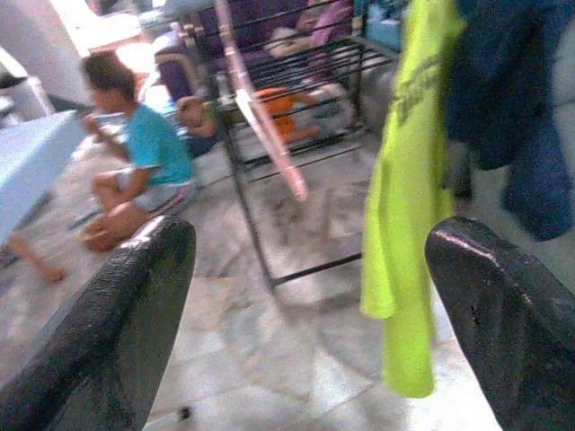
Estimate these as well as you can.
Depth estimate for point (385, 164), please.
Its depth is about 40.9 centimeters.
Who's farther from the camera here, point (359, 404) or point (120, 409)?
It's point (359, 404).
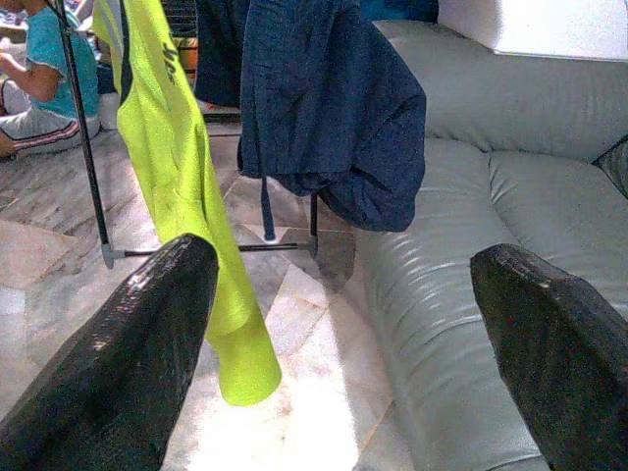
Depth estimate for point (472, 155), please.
Its depth is about 75.9 centimeters.
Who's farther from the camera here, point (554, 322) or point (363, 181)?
It's point (363, 181).
